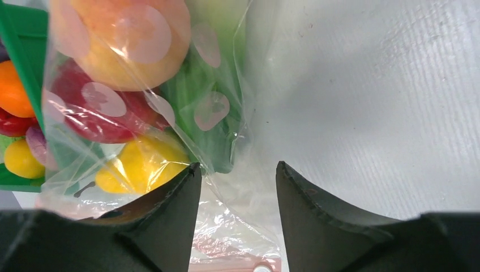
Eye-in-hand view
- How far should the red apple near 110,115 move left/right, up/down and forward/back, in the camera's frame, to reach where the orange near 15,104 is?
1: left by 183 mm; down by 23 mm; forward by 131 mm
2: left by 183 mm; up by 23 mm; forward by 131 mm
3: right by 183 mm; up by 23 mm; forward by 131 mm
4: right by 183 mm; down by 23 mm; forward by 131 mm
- 2
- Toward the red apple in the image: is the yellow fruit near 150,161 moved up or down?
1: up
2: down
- 1
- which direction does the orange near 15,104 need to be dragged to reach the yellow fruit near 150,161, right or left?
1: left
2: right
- 2
